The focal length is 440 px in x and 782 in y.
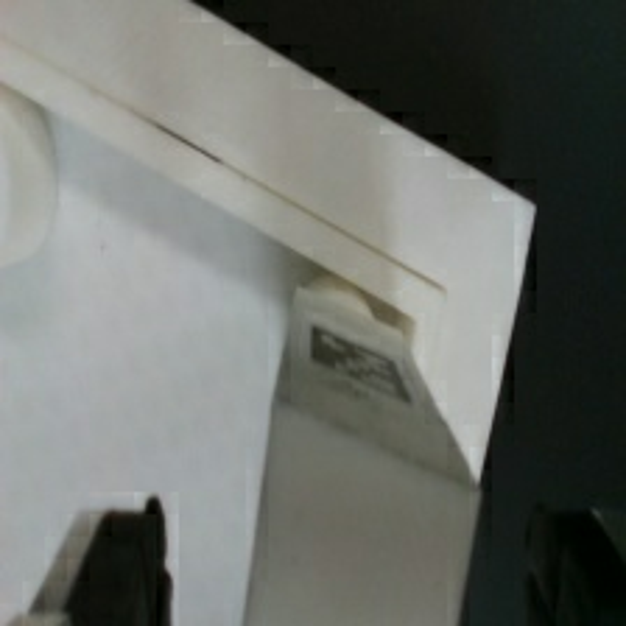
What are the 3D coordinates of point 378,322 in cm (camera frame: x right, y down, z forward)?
(1.8, 0.2, 12.6)

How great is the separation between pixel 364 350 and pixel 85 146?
105 mm

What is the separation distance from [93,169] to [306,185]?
75 millimetres

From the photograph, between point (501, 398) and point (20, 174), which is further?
point (501, 398)

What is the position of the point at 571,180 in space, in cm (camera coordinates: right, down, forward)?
(8.6, -2.4, 15.0)

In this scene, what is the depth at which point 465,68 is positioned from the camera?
0.481 feet

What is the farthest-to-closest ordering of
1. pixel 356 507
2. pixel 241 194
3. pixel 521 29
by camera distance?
pixel 521 29 > pixel 241 194 > pixel 356 507

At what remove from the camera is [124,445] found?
158mm

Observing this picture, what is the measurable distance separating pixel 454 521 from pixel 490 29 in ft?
0.369

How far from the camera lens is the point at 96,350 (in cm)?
15.4

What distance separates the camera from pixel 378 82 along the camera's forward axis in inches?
5.79

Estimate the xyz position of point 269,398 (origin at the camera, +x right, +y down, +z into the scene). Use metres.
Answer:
(-0.017, 0.018, 0.157)

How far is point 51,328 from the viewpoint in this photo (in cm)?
15.3

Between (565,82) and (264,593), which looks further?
(565,82)

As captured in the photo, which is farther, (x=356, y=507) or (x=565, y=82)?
(x=565, y=82)

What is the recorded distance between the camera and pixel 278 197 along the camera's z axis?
4.88 inches

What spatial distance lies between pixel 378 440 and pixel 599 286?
126mm

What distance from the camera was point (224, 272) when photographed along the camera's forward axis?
0.152 m

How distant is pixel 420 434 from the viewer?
7.3cm

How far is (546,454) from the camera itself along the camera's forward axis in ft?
0.526

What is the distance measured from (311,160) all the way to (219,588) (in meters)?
0.098

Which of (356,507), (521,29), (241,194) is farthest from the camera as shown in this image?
(521,29)

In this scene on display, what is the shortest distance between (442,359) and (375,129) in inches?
1.65
